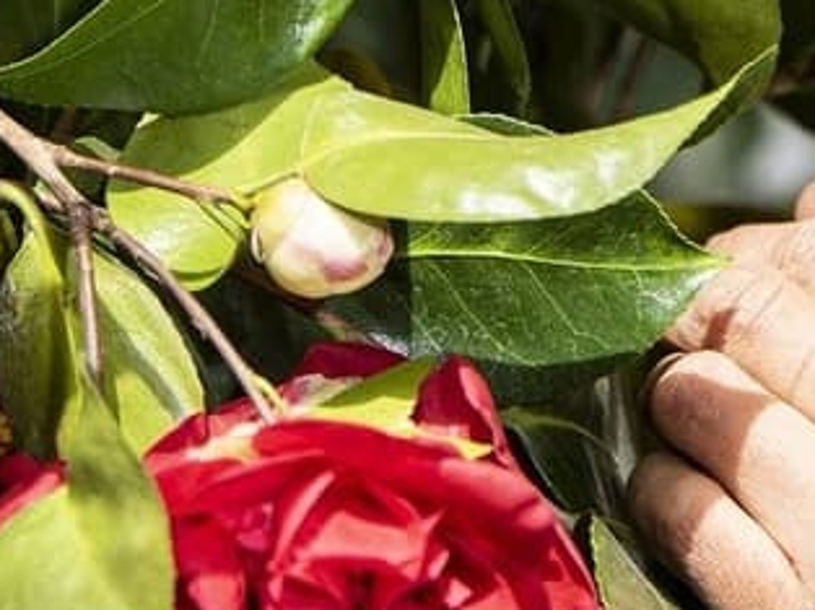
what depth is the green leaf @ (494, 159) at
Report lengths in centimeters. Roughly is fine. 71
